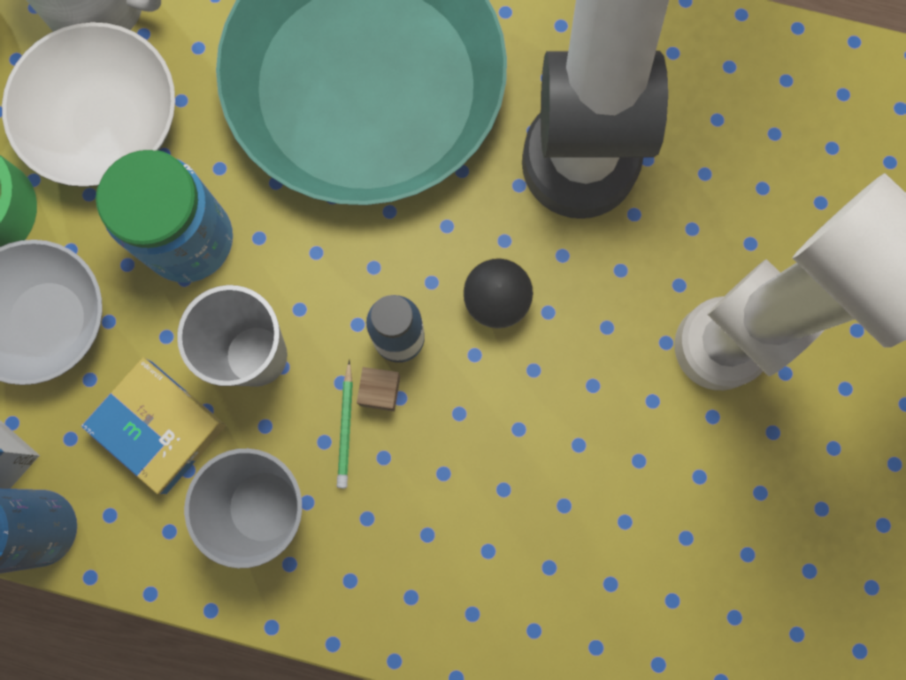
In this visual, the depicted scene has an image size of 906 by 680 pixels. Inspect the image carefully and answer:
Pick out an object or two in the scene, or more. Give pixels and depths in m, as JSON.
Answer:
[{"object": "jar", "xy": [164, 215], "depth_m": 0.697}, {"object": "cup", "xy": [242, 508], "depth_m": 0.775}]

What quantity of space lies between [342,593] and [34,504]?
24.2 cm

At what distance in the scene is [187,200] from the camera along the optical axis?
0.70 metres

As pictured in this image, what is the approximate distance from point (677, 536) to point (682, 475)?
0.161 feet

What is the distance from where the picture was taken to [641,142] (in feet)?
2.24

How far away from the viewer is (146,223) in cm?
69.6

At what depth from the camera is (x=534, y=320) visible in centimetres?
80.4

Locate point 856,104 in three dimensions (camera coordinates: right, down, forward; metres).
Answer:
(0.349, -0.203, 0.835)

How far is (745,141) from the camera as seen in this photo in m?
0.83

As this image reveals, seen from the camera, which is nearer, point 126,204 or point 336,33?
point 126,204

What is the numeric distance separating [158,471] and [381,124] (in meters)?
0.34

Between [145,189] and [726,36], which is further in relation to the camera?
[726,36]

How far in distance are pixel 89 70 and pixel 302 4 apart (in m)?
0.19

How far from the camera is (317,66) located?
0.84 meters

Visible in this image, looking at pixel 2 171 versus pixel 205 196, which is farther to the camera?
pixel 2 171

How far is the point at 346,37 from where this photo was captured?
842mm

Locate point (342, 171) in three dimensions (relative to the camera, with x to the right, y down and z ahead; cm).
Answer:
(-9.4, -14.4, 82.2)

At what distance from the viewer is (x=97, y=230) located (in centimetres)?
81.8
